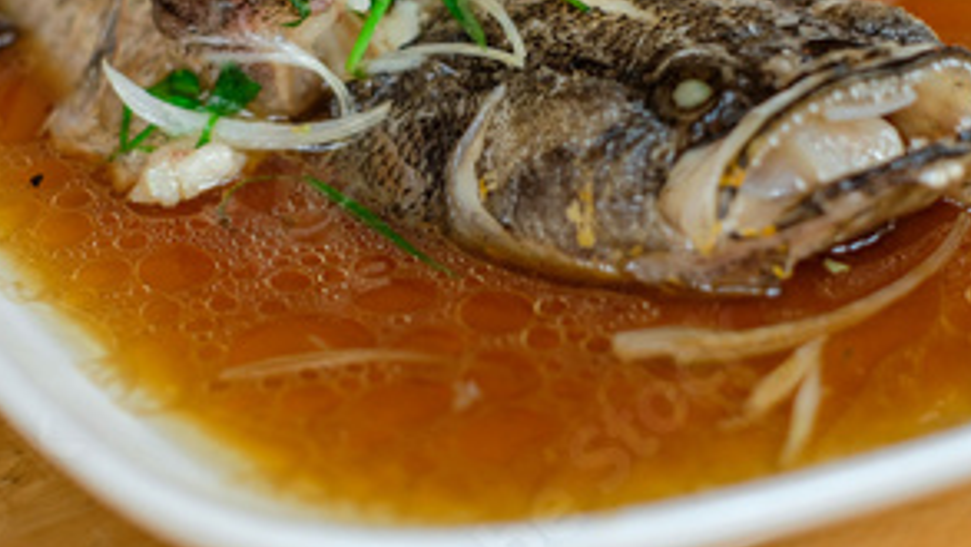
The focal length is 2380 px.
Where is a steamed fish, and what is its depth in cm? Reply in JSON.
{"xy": [442, 61], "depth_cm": 41.1}
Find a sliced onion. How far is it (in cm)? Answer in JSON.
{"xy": [777, 333], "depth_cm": 37.7}
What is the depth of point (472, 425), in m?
0.367
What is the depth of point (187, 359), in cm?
38.2
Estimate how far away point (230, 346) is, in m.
0.387
